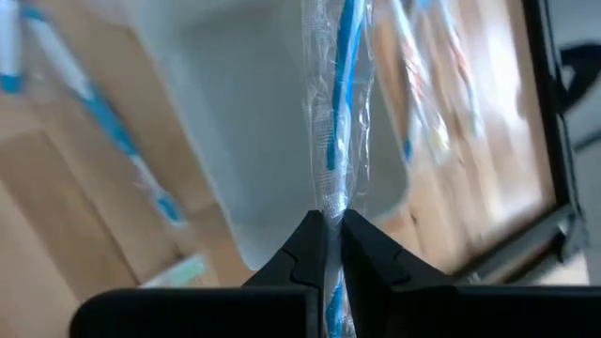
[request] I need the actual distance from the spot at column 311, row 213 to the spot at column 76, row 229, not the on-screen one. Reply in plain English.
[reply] Best guess: 8.7 in.
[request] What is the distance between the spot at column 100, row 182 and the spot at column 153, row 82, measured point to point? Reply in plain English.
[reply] That's roughly 3.4 in.
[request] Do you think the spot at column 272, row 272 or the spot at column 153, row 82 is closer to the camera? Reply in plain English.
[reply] The spot at column 272, row 272 is closer.
